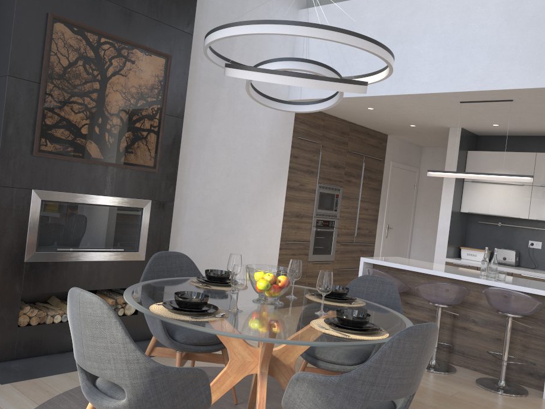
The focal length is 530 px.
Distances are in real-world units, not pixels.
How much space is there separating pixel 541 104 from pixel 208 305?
158 inches

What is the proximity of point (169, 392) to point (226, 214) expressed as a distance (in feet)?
11.8

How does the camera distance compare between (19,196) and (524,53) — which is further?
(524,53)

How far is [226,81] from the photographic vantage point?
539 centimetres

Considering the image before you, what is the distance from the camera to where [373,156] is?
7.70 m

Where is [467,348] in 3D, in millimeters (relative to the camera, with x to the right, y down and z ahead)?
(1775, 1311, 4820)

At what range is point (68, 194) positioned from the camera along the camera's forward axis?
12.7ft

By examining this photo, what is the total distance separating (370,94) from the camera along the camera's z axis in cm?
543

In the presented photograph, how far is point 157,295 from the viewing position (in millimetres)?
2674

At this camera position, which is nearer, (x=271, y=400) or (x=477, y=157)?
(x=271, y=400)

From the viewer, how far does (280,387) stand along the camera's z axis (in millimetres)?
3732

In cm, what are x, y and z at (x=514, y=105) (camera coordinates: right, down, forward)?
(234, -96, 511)

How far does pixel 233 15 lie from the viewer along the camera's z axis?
17.6ft

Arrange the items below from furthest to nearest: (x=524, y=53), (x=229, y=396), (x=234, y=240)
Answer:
(x=234, y=240) > (x=524, y=53) > (x=229, y=396)

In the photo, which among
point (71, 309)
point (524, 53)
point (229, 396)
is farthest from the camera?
point (524, 53)

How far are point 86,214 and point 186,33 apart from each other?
1.77m

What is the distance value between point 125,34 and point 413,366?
3281 mm

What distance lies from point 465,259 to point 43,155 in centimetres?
524

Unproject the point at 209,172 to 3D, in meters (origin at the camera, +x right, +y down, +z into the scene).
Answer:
(-0.64, -0.32, 5.33)

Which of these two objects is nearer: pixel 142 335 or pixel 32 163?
pixel 32 163

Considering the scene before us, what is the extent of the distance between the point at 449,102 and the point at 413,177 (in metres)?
3.51

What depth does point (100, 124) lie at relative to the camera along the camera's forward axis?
13.2 ft

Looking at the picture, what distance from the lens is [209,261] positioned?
544 cm
